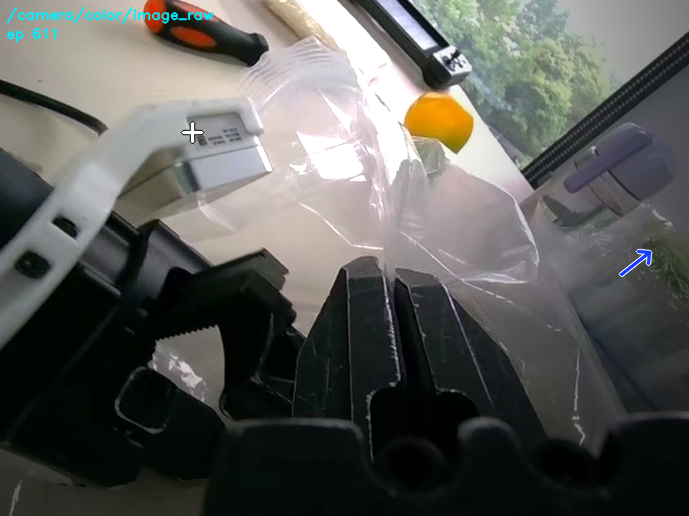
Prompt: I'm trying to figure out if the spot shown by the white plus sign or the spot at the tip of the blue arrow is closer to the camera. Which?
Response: The spot shown by the white plus sign.

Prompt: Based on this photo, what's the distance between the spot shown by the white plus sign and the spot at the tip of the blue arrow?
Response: ~29.1cm.

